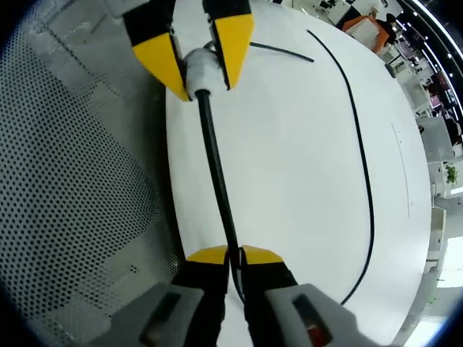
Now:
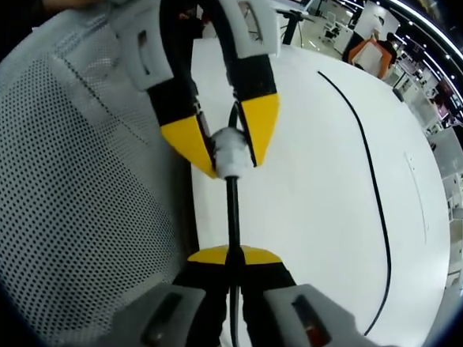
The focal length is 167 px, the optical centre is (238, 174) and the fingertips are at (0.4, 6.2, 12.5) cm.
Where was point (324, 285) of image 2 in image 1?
[306, 256]
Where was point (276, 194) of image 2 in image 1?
[257, 143]
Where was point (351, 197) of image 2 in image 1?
[337, 156]
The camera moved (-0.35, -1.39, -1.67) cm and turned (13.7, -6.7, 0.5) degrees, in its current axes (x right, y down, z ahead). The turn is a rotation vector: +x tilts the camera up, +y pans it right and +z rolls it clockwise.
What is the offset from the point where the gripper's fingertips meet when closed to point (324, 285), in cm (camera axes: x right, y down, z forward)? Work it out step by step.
In image 1: (306, 256)
Lens distortion: too large to triangulate
Depth ≈ 15.8 cm
Right of the camera ≈ 11.0 cm
Down from the camera ≈ 14.3 cm
Offset = (right, down, depth) - fingertips = (11.0, 14.3, 15.8) - (0.4, 6.2, 12.5) = (10.6, 8.1, 3.3) cm
Between the fingers? no
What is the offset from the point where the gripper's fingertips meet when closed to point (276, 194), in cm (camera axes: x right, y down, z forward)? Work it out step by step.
In image 1: (257, 143)
Lens distortion: small
Corrected for the turn = (257, 143) rotated by (-13.7, 6.7, -0.5) degrees = (277, 183)
Disparity in y = 183 - 194 = -11 px
Pixels from centre = 183 - 174 = 9 px
Depth = (focal length × move down - pixels from centre × move ahead) / disparity = (167 × (-1.39) - 9 × (-1.67)) / (-11) = (-232.13 - (-15.03)) / (-11) = -217.1 / (-11) = 19.7 cm
Right of the camera = (x - centre x) × depth / focal length = (276 - 238) × 19.7 / 167 = 4.5 cm
Down from the camera = (y - centre y) × depth / focal length = (194 - 174) × 19.7 / 167 = 2.4 cm
Offset = (right, down, depth) - fingertips = (4.5, 2.4, 19.7) - (0.4, 6.2, 12.5) = (4.1, -3.8, 7.2) cm
Between the fingers? no
